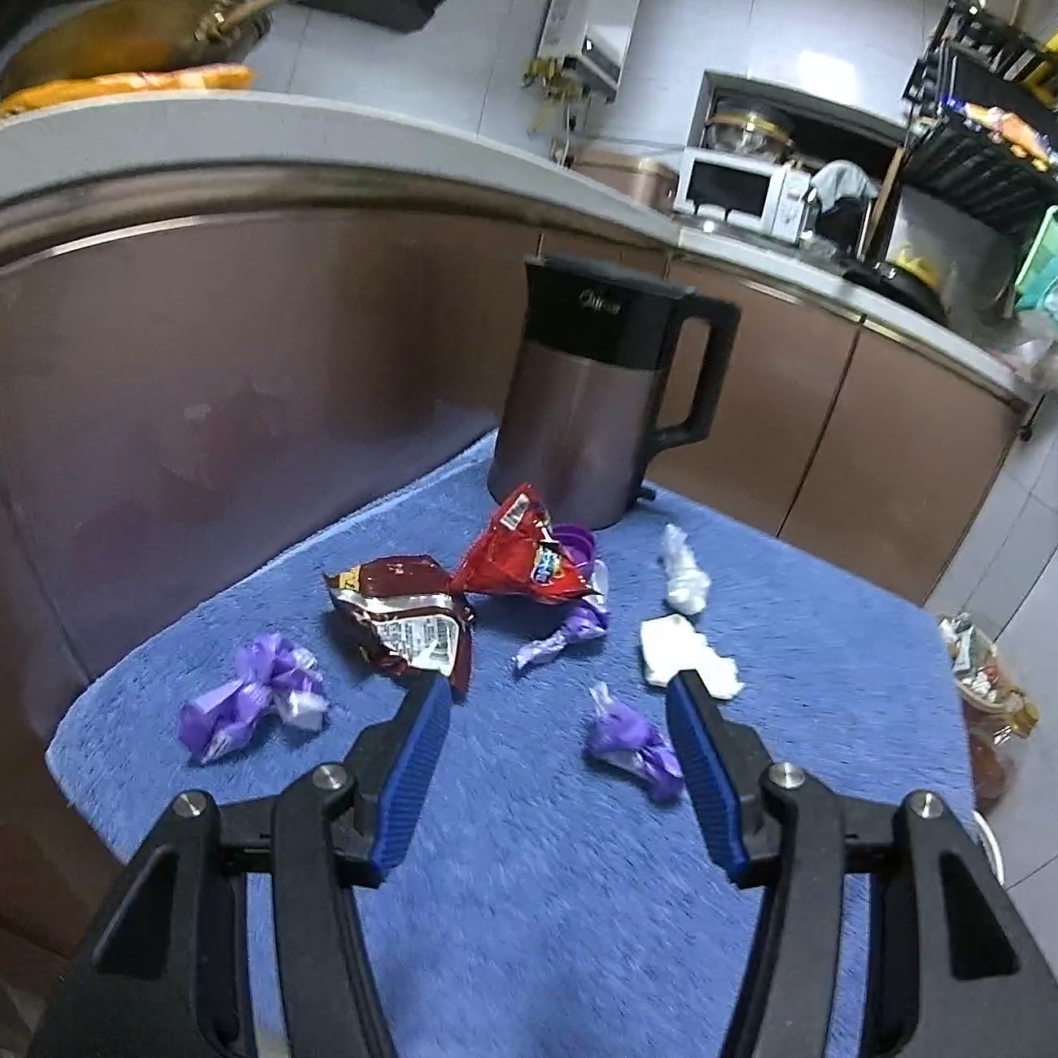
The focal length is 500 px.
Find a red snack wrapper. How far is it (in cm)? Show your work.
Pixel: (518, 556)
Edges: (461, 591), (554, 539)
Apparent span = √((554 - 461)² + (591 - 539)²) = 107 px
Physical span ≈ 7.3 cm
Depth = focal length × physical span / apparent span = 500 × 7.3 / 107 = 34.1 cm
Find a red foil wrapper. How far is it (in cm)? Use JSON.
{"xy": [409, 622], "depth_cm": 30.9}
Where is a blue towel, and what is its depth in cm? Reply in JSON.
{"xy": [554, 912], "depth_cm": 19.7}
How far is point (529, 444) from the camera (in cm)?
44.8
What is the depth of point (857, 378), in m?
0.909
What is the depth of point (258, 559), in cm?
35.0
